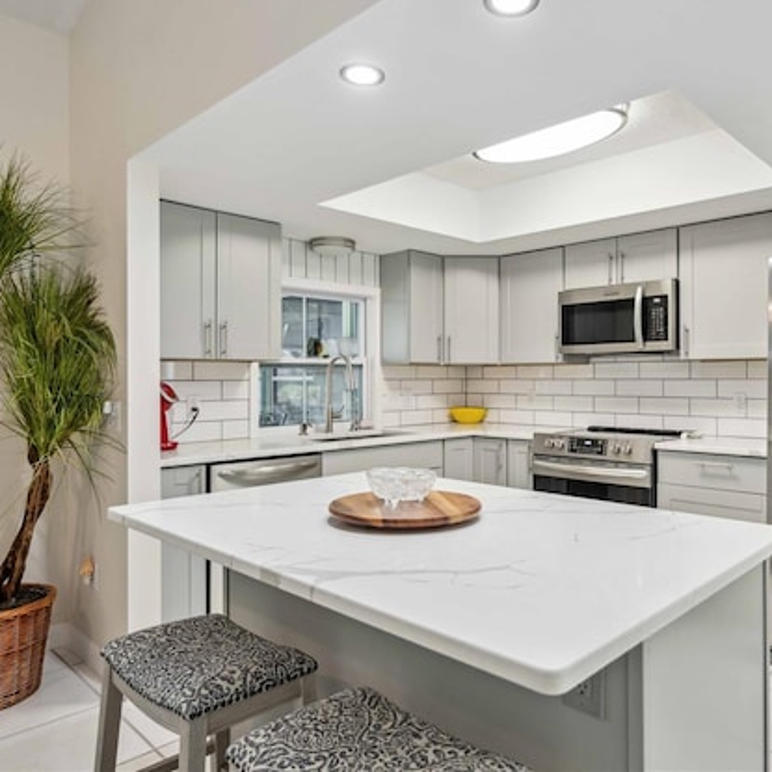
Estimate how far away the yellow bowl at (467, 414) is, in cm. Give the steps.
Edge pixels: (448, 414), (487, 414)
Physical size ≈ 30.3 cm
Size in the image = 487 − 448 = 39 px
Focal length ≈ 660 px
Depth = focal length × physical size / size in the image = 660 × 30.3 / 39 = 512.8 cm
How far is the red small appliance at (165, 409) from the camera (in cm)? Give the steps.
Edge pixels: (169, 383), (169, 451)
Physical size ≈ 35.2 cm
Size in the image = 451 − 383 = 68 px
Depth = focal length × physical size / size in the image = 660 × 35.2 / 68 = 341.6 cm
